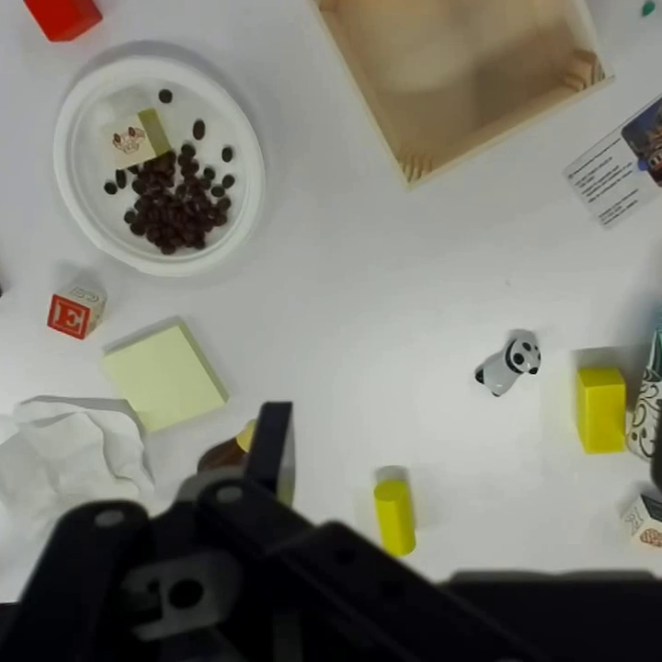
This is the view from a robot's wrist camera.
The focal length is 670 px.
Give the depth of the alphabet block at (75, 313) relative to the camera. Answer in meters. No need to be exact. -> About 0.51 m.
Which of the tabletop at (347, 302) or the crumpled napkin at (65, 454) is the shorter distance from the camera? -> The tabletop.
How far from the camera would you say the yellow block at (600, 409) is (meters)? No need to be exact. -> I'd estimate 0.50 m.
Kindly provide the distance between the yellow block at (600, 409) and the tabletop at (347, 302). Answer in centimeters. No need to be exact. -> About 20 cm apart.
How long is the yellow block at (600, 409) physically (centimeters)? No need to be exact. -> Probably 7 cm.
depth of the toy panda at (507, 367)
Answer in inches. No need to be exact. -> It's roughly 21 in from the lens.
